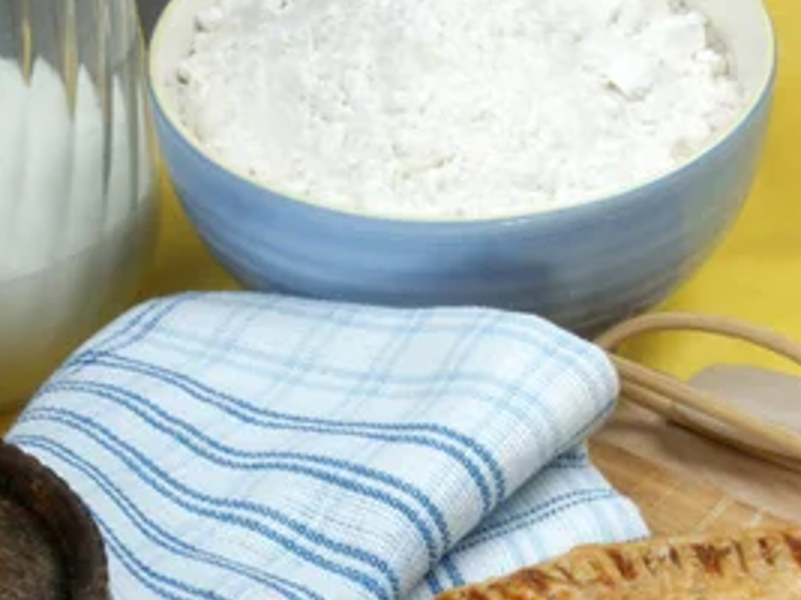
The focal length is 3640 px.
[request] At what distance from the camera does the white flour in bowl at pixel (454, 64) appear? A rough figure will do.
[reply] 121cm.
